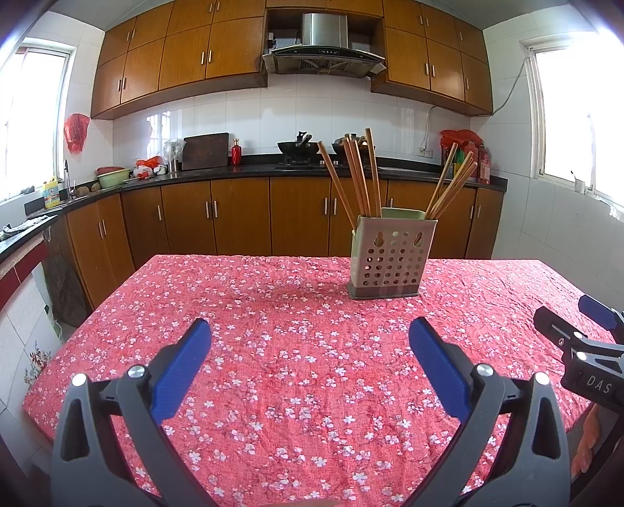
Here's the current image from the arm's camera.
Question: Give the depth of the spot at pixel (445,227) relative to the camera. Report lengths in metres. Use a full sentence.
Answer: The distance from the camera to the spot at pixel (445,227) is 1.602 m.

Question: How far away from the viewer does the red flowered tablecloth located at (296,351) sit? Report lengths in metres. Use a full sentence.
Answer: The red flowered tablecloth located at (296,351) appears at a camera distance of 0.281 m.

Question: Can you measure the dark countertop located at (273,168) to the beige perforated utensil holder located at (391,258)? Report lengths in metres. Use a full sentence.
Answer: The vector from the dark countertop located at (273,168) to the beige perforated utensil holder located at (391,258) has a length of 1.302 m.

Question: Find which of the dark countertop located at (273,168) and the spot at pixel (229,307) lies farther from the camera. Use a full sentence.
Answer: As for the dark countertop located at (273,168) and the spot at pixel (229,307), the farther away is the dark countertop located at (273,168).

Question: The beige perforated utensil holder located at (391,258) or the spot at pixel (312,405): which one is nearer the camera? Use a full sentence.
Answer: Between the beige perforated utensil holder located at (391,258) and the spot at pixel (312,405), the one that comes first in depth is the spot at pixel (312,405).

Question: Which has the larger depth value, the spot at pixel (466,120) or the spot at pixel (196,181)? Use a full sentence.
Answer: Between the spot at pixel (466,120) and the spot at pixel (196,181), the greater distance from the camera belongs to the spot at pixel (466,120).

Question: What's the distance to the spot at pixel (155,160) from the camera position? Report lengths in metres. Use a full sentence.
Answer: The camera's distance to the spot at pixel (155,160) comes out to 1.671 m.

